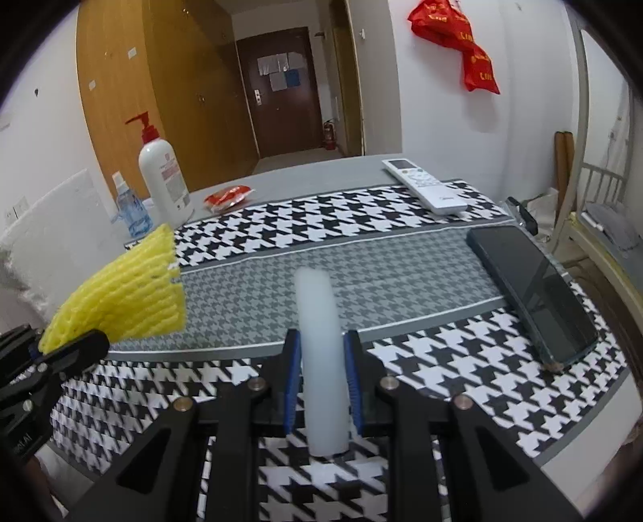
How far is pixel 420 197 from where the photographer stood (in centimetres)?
28.1

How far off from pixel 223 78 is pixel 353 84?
1.410 meters

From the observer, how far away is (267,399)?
2.89 inches

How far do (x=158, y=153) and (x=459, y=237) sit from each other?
0.405 meters

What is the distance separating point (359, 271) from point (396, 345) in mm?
77

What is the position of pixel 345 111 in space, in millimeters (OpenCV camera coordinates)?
(253, -1732, 2210)

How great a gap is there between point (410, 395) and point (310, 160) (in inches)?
130.91

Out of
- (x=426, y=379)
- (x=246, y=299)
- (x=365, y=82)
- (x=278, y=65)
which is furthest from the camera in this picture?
(x=278, y=65)

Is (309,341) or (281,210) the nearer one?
(309,341)

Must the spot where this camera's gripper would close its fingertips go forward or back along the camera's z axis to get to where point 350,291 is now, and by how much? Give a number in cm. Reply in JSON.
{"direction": "forward", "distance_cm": 6.5}

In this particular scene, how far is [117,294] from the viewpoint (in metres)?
0.093

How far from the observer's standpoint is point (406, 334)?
15.7 centimetres

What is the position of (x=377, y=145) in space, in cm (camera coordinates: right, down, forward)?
(38.3, -89.0, 152.3)

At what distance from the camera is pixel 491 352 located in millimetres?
132

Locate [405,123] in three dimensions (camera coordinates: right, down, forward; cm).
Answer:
(42.2, -76.2, 103.0)

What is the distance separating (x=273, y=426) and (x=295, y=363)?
0.031m

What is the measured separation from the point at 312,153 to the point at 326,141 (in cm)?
26.6

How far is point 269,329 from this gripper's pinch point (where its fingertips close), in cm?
6.2

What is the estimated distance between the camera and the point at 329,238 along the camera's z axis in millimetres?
254

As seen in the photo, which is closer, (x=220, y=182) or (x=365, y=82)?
(x=365, y=82)

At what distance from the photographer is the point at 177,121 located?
3.701 ft

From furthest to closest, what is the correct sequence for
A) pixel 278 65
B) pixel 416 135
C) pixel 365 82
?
1. pixel 278 65
2. pixel 365 82
3. pixel 416 135

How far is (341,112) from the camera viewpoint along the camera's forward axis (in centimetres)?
241.7

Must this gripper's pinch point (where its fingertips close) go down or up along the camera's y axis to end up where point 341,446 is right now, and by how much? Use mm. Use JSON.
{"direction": "down", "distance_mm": 50}

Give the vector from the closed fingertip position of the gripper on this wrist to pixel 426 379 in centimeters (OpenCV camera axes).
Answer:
(6.2, 2.8, 0.1)

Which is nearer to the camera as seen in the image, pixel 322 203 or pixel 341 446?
pixel 341 446

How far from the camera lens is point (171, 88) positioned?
0.990 meters
